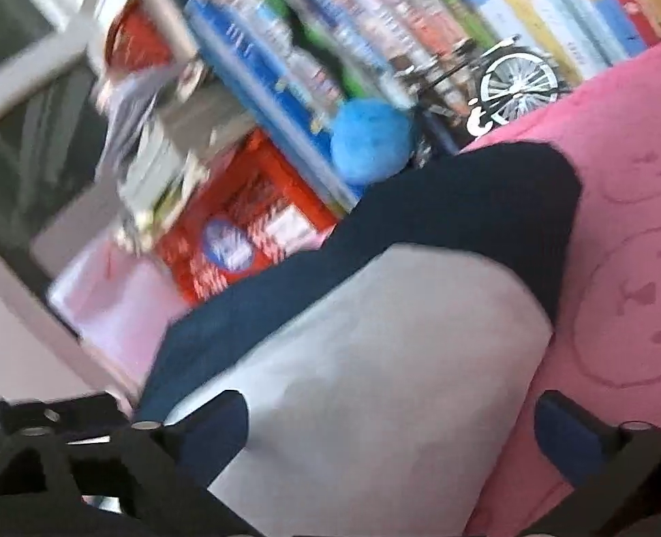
Please determine how far apart point (17,256) and point (376,149) are. Give it in centimeters. Tell me briefly. Answer: Around 56.5 cm, point to point.
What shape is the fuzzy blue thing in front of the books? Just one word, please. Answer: Round
How far are the model bicycle @ (490,88) and point (356,134) from each other in centimeters? Tell me briefly. Answer: About 11.8 cm, straight-line.
Determine whether point (203,220) is positioned at a distance of less than 100 cm from the camera. Return a boolean. Answer: true
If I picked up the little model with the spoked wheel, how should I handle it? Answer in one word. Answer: Gently
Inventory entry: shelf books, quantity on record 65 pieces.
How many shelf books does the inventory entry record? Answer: The entry records 65 pieces.
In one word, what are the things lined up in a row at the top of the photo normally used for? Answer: Reading
